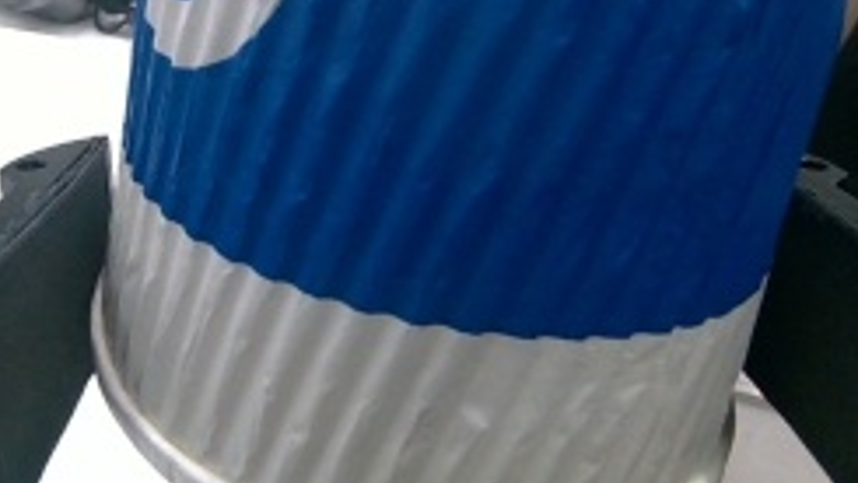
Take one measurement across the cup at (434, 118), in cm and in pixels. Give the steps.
True size ≈ 5.9 cm
Endpoints: (129, 77), (796, 167)
Size in pixels = sqrt((796 - 129)^2 + (167 - 77)^2) = 673 px
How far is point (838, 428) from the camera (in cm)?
7.8
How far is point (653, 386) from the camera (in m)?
0.064
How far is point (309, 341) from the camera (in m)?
0.061
